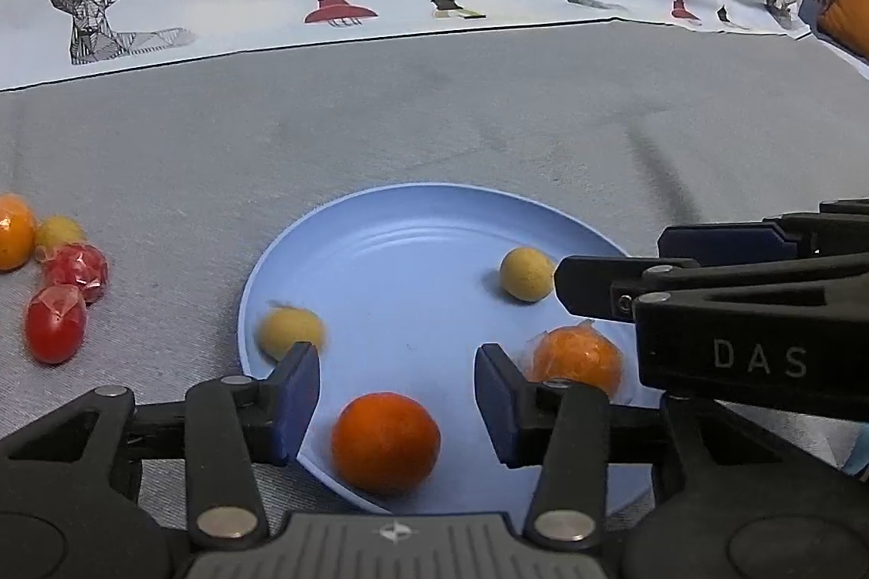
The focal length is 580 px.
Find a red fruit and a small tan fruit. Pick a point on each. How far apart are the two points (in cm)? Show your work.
Red fruit: pixel (54, 323), depth ≈ 20.6 cm
Small tan fruit: pixel (525, 271), depth ≈ 27.5 cm
Difference in the image plane ≈ 20.6 cm
Depth difference = 27.5 - 20.6 = 6.9 cm
Total distance = √(difference in the image plane² + depth difference²) = √(20.6² + 6.9²) = 21.7 cm
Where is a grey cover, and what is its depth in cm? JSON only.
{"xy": [637, 128], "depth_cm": 46.6}
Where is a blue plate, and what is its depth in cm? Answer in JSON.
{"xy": [397, 267], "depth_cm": 28.9}
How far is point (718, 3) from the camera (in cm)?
89.9
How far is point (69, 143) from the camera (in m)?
0.344
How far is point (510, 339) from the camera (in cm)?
26.3
